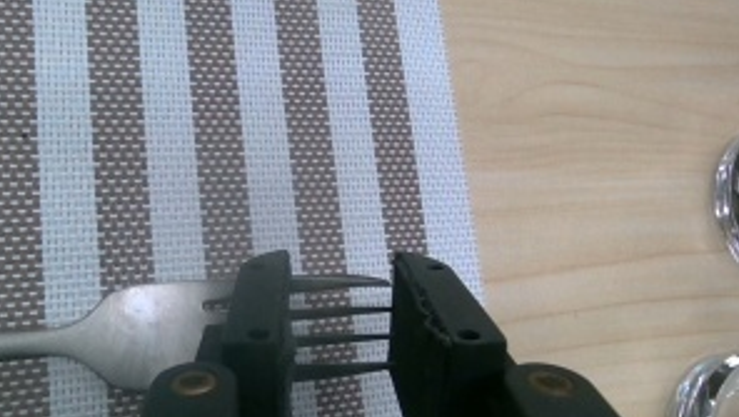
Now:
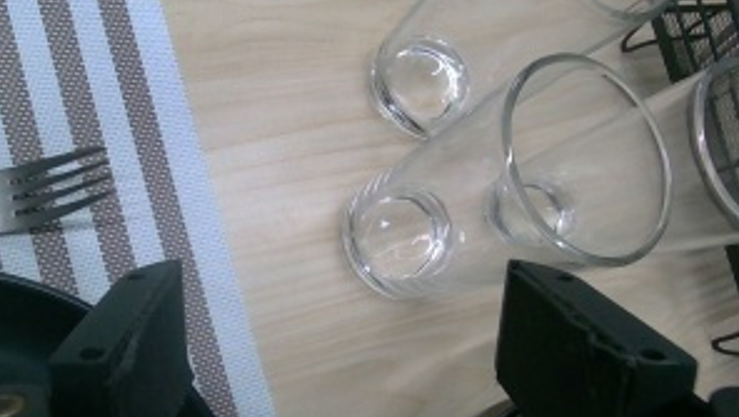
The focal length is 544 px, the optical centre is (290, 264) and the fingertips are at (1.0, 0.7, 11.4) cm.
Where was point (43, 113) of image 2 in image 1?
[262, 197]
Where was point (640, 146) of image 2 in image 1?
out of view
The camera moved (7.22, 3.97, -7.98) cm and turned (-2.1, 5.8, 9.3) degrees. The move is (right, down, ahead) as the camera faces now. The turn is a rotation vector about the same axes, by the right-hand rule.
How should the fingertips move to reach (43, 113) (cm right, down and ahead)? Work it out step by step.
Same point in image 1: (262, 197)
Lens distortion: small
Without the rotation = (262, 197) rotated by (2.1, -5.8, -9.3) degrees = (194, 186)
Shift in x = 194 - 43 = 151 px
Pixels from centre = 194 - 290 = -96 px
Depth = (focal length × move right - pixels from centre × move ahead) / shift = (544 × 7.22 - (-96) × (-7.98)) / 151 = (3927.68 - 766.08) / 151 = 3161.6 / 151 = 20.9 cm
Right of the camera = (x - centre x) × depth / focal length = (43 - 290) × 20.9 / 544 = -9.5 cm
Down from the camera = (y - centre y) × depth / focal length = (113 - 264) × 20.9 / 544 = -5.8 cm
Offset = (right, down, depth) - fingertips = (-9.5, -5.8, 20.9) - (1.0, 0.7, 11.4) = (-10.5, -6.5, 9.5) cm
Between the fingers? no
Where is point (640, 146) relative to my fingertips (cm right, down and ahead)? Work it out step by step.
Same point in image 1: out of view, so can't triangulate
Estimated depth ≈ 16.6 cm
Right of the camera ≈ 10.8 cm
Down from the camera ≈ -3.7 cm
Offset = (right, down, depth) - fingertips = (10.8, -3.7, 16.6) - (1.0, 0.7, 11.4) = (9.8, -4.4, 5.2) cm
Between the fingers? no
